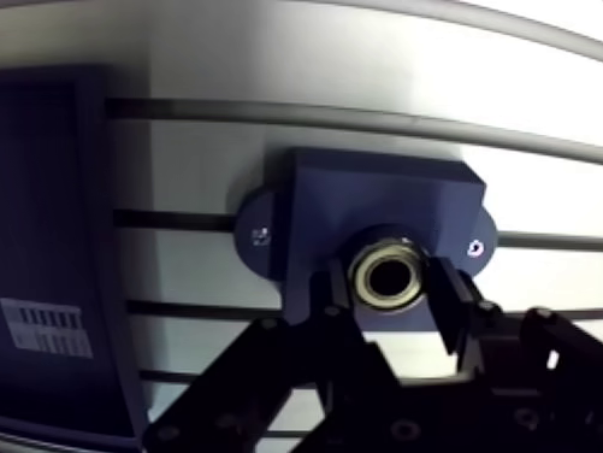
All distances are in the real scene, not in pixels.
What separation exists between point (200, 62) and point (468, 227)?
0.123 m

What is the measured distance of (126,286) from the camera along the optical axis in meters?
0.212

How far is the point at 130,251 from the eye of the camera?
20.3cm

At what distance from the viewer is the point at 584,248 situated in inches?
8.68

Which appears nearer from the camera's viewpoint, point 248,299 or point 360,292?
point 360,292

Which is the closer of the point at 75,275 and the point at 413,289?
the point at 413,289

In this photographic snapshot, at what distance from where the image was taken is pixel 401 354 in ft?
0.801

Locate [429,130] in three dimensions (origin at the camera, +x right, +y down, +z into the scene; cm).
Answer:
(5.4, -4.1, 18.8)

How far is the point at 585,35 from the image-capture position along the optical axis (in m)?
0.165

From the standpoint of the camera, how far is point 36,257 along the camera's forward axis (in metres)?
0.195

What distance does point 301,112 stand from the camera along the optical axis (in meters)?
0.182

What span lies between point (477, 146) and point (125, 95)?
148 mm

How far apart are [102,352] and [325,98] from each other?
17.0cm

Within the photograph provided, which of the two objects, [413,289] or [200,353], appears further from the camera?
[200,353]

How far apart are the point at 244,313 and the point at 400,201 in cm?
10.2

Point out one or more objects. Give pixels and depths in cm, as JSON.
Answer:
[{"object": "dark rectangular tray", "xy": [16, 241], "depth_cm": 19.0}, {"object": "pale label", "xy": [45, 328], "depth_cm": 21.4}, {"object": "small screw", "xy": [261, 237], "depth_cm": 19.2}, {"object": "housing", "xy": [384, 193], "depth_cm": 16.9}, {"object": "bearing", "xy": [390, 251], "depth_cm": 17.1}]

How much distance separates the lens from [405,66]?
0.558 ft

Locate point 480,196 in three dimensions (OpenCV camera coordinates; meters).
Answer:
(0.070, -0.012, 0.171)
